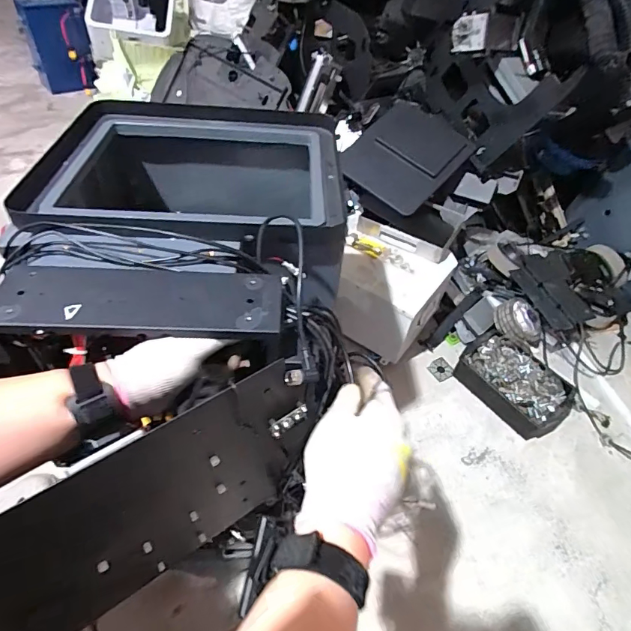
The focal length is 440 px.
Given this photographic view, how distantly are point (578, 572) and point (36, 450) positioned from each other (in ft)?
3.111

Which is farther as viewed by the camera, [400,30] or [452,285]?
[400,30]

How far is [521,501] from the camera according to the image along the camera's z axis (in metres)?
0.928

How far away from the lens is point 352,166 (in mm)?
1241

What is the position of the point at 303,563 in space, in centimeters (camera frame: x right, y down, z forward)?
(-0.8, 15.9, 28.2)

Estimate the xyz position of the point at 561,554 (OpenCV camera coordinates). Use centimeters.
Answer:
(47.8, 46.4, 85.9)

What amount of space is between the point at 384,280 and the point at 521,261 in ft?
1.541

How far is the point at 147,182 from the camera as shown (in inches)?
31.15

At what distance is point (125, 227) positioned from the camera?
0.477 meters

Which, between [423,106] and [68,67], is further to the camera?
[68,67]

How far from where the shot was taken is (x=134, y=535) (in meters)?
0.413

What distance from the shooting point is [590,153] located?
59.27 inches

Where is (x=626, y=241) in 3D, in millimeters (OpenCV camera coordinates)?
(923, -219, 1314)

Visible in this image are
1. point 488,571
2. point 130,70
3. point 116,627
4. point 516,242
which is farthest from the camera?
point 130,70

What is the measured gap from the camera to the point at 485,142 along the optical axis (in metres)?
1.282

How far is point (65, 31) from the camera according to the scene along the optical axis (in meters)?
2.196

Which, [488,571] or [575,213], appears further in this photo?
[575,213]

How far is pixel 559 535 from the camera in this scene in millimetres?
883

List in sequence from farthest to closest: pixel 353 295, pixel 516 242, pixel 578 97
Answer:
pixel 516 242 → pixel 578 97 → pixel 353 295

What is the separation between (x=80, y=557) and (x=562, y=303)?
3.987 feet

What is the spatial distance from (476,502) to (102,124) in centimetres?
98.9

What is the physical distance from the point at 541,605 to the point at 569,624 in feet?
0.170

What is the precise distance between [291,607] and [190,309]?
0.255 m
